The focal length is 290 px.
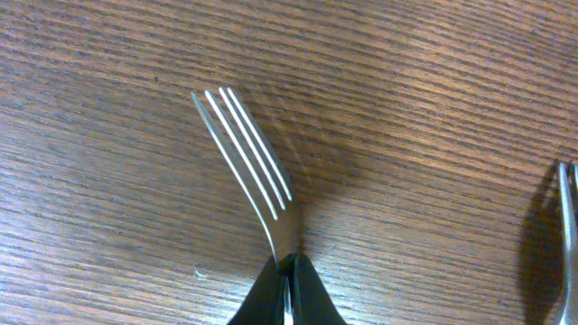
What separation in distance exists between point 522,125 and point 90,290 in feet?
0.508

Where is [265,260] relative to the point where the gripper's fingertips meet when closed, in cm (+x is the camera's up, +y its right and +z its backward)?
(0.2, -0.7, -0.3)

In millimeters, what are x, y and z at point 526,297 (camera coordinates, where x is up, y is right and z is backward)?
(-51, 90, -109)

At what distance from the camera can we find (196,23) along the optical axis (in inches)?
3.43

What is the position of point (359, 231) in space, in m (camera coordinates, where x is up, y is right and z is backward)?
(-0.024, 0.025, -0.100)

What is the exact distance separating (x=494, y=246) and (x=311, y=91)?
0.285 feet

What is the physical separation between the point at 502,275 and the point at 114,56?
152mm

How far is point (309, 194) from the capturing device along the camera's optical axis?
96mm

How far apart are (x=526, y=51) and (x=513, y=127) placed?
0.026 m

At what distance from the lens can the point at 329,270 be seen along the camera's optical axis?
100 millimetres

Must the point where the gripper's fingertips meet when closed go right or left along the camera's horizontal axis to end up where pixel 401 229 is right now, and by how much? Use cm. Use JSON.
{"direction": "right", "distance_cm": 4.0}

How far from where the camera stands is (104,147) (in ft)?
0.291

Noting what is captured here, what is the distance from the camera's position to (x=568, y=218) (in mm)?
106

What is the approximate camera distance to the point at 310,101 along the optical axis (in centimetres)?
9.3

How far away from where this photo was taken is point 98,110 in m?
0.087

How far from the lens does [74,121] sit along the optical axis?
87 mm

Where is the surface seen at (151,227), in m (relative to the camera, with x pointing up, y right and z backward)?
(-0.021, -0.043, -0.093)

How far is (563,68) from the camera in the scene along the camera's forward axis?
100 mm

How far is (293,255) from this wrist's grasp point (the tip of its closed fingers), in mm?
5

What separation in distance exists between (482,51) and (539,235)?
2.76 inches

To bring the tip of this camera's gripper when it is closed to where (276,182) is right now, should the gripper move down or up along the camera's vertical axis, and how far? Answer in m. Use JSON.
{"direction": "up", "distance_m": 0.028}

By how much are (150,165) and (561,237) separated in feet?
0.484
